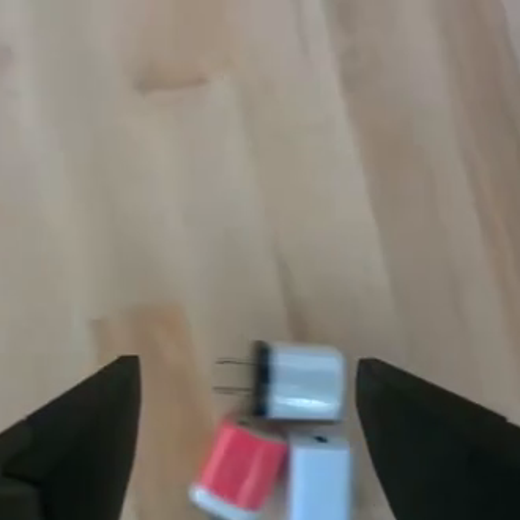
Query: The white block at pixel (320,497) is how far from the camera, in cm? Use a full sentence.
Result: From where the picture was taken, the white block at pixel (320,497) is about 21.5 centimetres away.
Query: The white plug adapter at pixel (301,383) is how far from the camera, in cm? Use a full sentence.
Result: From where the picture was taken, the white plug adapter at pixel (301,383) is about 22.5 centimetres away.
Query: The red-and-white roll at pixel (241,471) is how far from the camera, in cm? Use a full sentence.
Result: From where the picture was taken, the red-and-white roll at pixel (241,471) is about 22.4 centimetres away.
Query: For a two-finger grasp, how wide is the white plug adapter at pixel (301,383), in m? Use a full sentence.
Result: The width across the white plug adapter at pixel (301,383) works out to 0.042 metres.
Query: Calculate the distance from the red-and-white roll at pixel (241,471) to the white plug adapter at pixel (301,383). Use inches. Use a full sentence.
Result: The actual distance between the red-and-white roll at pixel (241,471) and the white plug adapter at pixel (301,383) is close to 1.8 inches.
